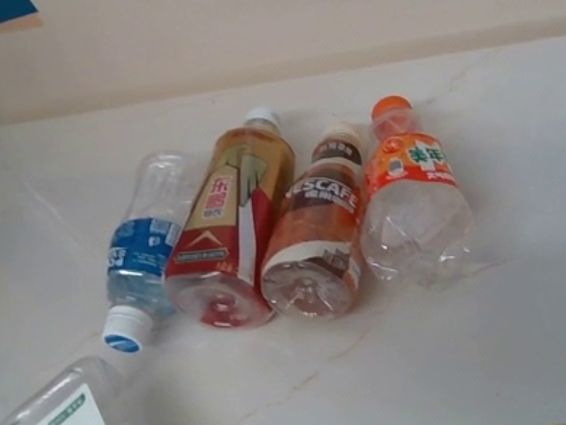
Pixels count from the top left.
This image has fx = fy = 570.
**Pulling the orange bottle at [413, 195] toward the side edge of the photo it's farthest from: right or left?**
left

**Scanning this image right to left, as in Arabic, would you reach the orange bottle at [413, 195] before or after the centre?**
before

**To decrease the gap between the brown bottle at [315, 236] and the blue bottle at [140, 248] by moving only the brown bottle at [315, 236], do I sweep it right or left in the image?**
left

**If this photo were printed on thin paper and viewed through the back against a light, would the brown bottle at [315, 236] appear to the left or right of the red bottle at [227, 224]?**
left

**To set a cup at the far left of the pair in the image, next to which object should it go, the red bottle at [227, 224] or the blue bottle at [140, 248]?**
the blue bottle

